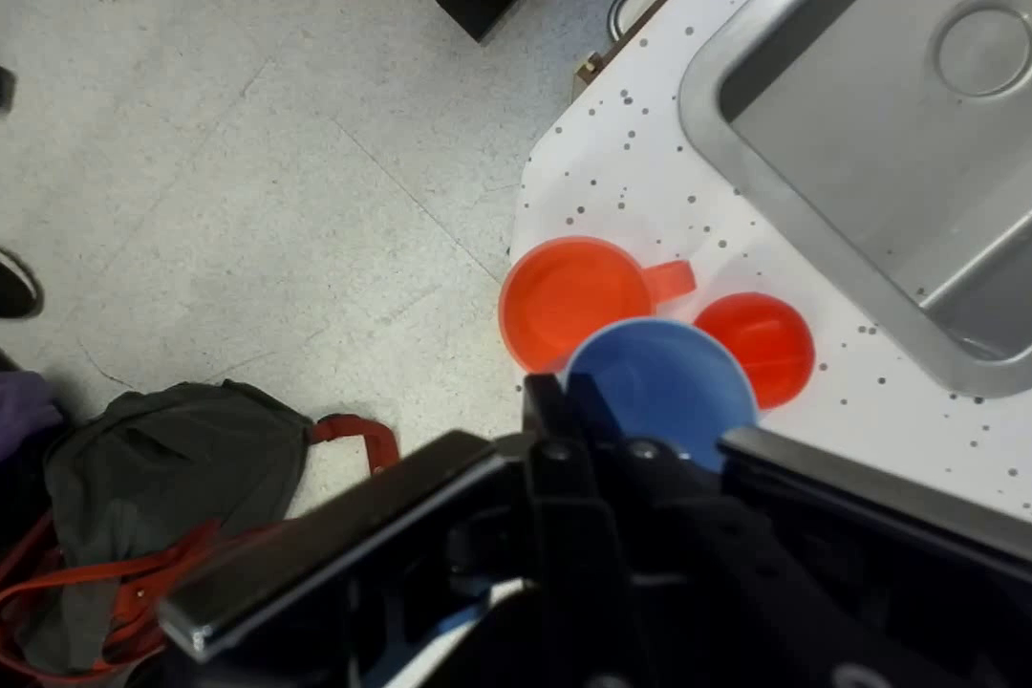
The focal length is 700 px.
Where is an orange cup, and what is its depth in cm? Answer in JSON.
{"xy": [565, 297], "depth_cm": 27.5}
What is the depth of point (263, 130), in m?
0.86
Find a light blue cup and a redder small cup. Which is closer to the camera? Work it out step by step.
Light blue cup: at (669, 373), depth ≈ 19.6 cm
Redder small cup: at (761, 350), depth ≈ 26.5 cm
Comparison: 19.6 < 26.5
Closer to the camera: light blue cup
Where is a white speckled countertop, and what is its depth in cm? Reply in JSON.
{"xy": [899, 410], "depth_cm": 29.0}
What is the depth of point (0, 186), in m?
0.94
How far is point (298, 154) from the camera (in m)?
0.86
